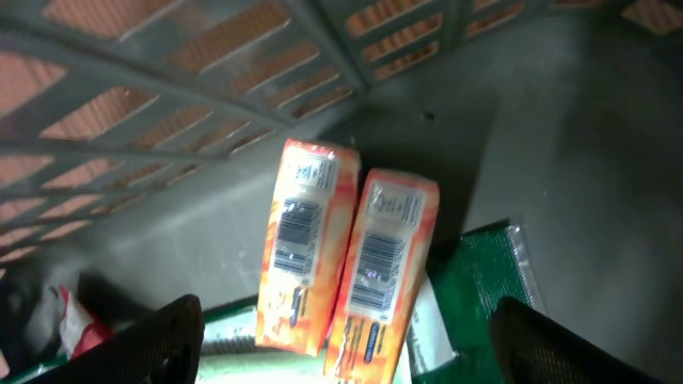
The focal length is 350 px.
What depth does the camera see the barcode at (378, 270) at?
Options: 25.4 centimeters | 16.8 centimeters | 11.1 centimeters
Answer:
11.1 centimeters
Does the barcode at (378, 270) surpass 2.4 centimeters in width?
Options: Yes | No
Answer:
No
